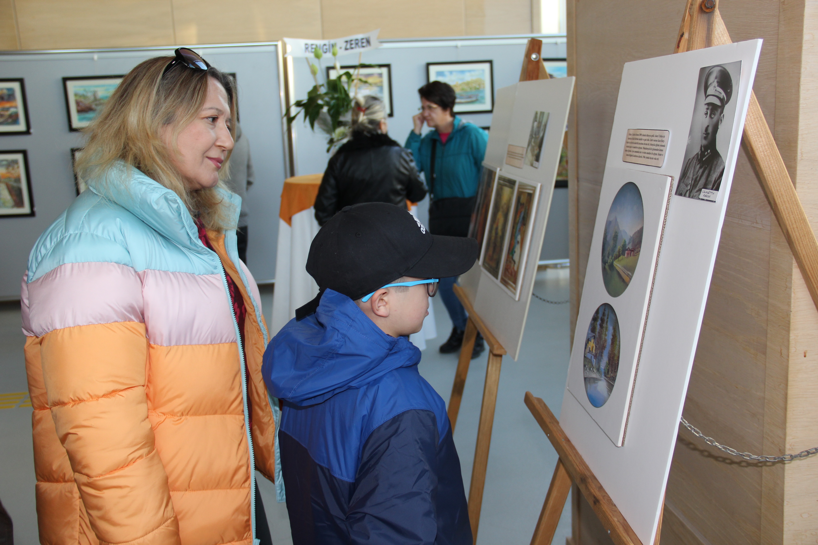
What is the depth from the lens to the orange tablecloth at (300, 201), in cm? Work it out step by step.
Edge pixels: (305, 175), (289, 225)
Physical size across the line of sight: about 29.9 cm
Size in pixels = sqrt((305 - 289)^2 + (225 - 175)^2) = 52 px
Focal length: about 600 px
Depth = focal length * physical size / size in pixels = 600 * 29.9 / 52 = 345.0 cm
